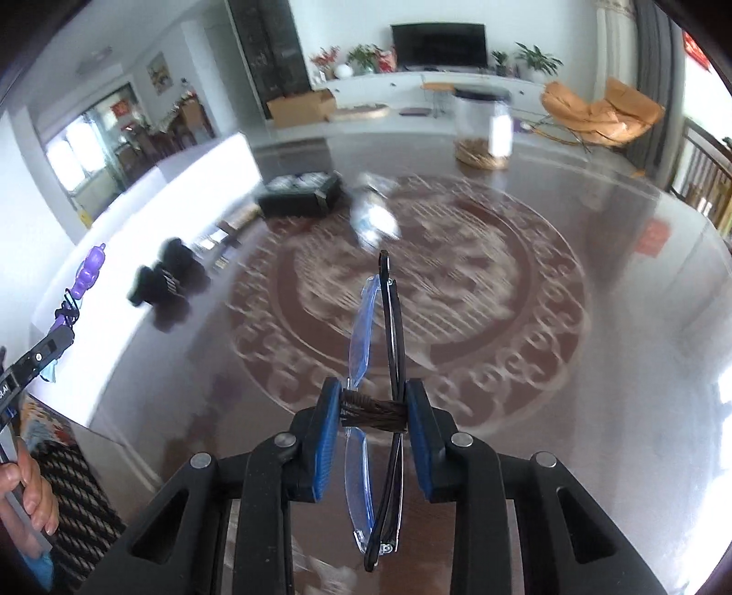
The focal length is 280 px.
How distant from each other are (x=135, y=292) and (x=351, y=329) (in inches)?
10.98

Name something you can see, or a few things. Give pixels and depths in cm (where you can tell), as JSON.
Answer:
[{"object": "black tray", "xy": [301, 195], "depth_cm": 29.9}, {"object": "clear jar", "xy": [482, 128]}, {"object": "shiny packet", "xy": [373, 214], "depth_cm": 24.7}]

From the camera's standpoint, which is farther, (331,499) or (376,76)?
(376,76)

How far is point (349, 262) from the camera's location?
0.863 ft

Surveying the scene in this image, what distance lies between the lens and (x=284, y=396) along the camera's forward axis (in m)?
0.19

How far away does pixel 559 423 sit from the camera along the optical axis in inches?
5.79

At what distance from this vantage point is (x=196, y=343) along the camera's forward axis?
239 millimetres

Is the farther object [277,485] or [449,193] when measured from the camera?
[449,193]

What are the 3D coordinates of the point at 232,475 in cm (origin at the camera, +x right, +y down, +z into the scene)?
(-4.0, 4.6, 6.5)

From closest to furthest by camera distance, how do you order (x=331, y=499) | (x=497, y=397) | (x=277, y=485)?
(x=277, y=485) → (x=331, y=499) → (x=497, y=397)

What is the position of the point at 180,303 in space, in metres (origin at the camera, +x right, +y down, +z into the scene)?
(-0.224, -0.013, 0.278)

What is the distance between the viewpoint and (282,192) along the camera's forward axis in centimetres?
31.0

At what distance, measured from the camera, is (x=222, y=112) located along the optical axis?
3020 mm

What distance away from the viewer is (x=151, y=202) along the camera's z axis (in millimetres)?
252

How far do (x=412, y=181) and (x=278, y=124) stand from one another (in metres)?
2.94

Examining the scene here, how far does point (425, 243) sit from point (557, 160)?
1.102 ft

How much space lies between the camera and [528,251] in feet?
0.78
